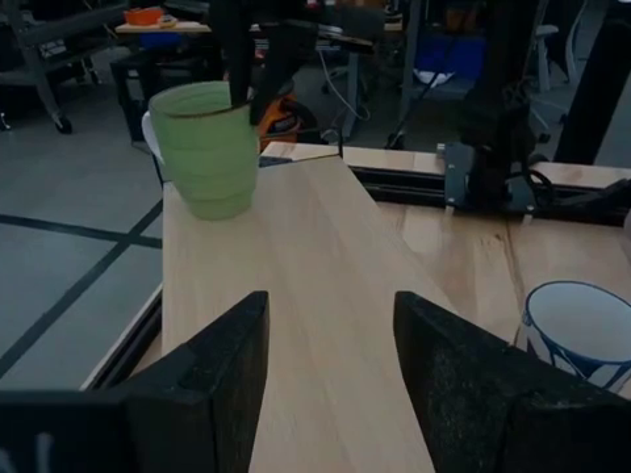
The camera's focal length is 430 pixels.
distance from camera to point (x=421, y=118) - 299cm
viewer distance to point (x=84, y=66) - 363cm
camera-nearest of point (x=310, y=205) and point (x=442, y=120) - point (x=310, y=205)
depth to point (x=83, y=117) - 324cm
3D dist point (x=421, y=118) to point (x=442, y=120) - 14cm
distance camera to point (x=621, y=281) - 51cm
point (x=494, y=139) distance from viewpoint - 57cm
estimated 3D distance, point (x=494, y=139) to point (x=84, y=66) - 403cm
